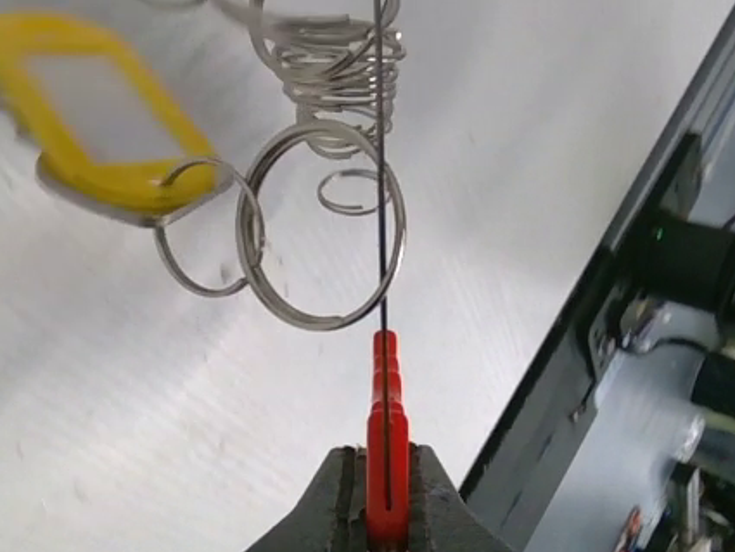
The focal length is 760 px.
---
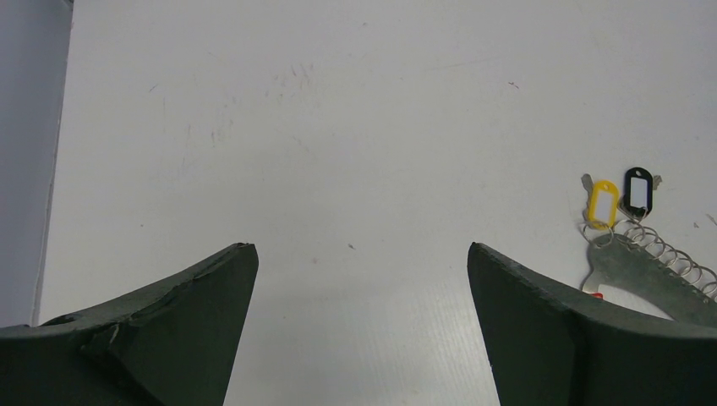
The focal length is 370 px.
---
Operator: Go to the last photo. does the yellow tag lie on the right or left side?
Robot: right
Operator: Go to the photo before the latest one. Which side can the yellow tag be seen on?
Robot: left
